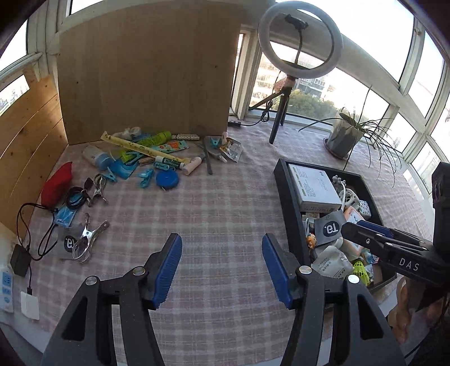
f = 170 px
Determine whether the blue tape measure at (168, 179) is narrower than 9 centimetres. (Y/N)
Y
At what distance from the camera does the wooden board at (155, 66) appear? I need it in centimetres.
33.6 centimetres
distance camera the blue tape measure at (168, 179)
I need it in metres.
0.362 metres
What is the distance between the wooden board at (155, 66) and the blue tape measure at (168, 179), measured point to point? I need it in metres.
0.303 metres
